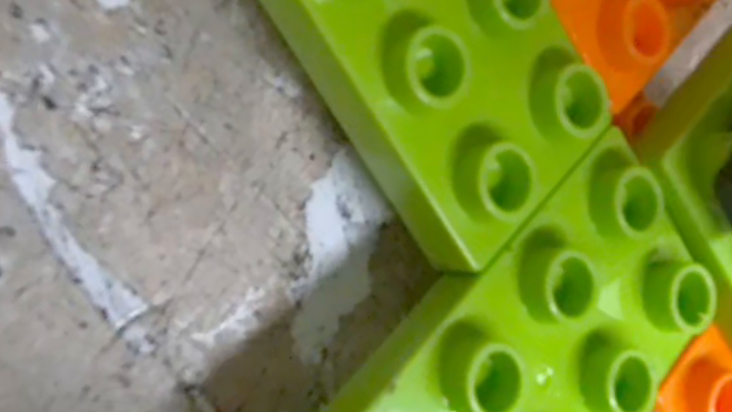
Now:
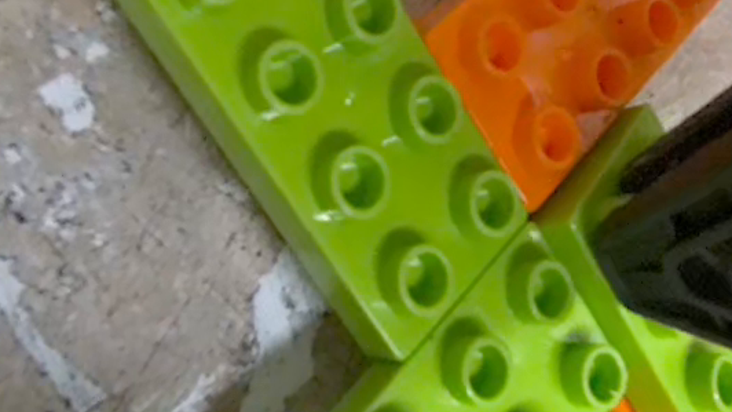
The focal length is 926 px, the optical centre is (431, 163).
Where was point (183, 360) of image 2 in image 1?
[230, 271]
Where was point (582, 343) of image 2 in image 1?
[670, 261]
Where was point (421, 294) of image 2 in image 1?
[502, 196]
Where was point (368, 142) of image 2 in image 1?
[445, 23]
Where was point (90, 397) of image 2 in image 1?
[128, 308]
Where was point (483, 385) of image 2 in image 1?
[566, 301]
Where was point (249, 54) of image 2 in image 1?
out of view
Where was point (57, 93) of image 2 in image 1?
out of view
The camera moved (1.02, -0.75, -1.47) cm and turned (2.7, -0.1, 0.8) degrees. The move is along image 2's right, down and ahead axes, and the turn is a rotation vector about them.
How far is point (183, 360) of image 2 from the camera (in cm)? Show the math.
Same point in image 1: (230, 271)
Lens distortion: small, but non-square pixels can throw off triangulation
Depth by eye ≈ 13.2 cm
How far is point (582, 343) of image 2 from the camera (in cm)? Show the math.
Same point in image 1: (670, 261)
Lens distortion: small, but non-square pixels can throw off triangulation
Depth by eye ≈ 14.7 cm
